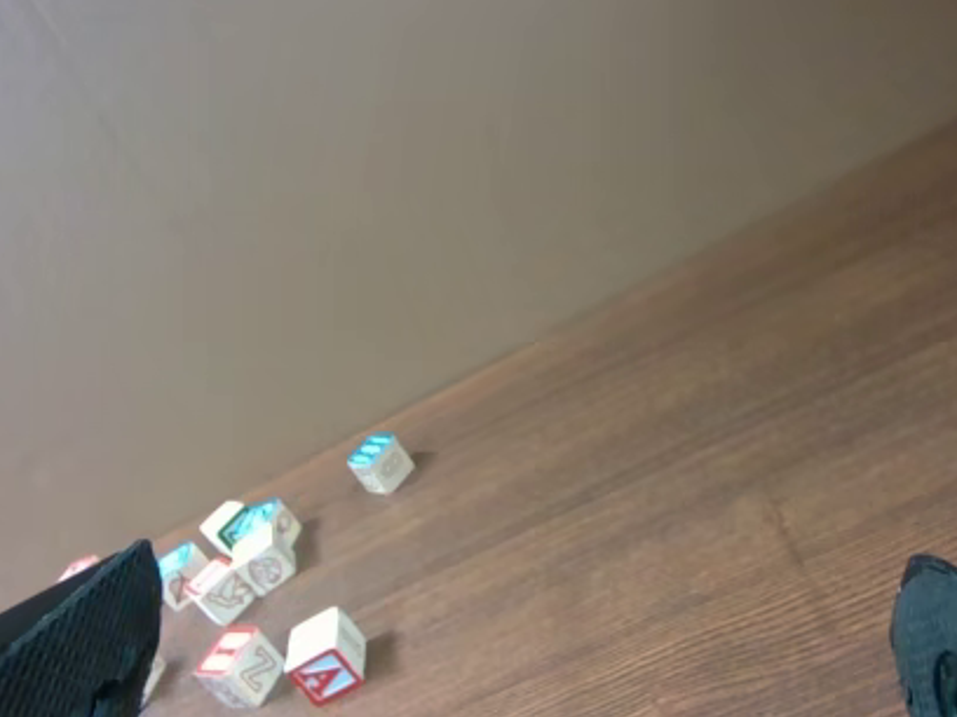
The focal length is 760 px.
[request] How much should the hand move in the plane normal to the approach direction to point right at the red-faced cube near (329, 645)?
Options: right: 4 inches and down: 9 inches | left: 4 inches and up: 9 inches | left: 4 inches and down: 9 inches | right: 4 inches and up: 9 inches
[reply] left: 4 inches and down: 9 inches
[request] Forward distance along the gripper's axis, fingertips to the red-faced cube near (329, 645)?
Options: 14 inches | 8 inches
[reply] 8 inches
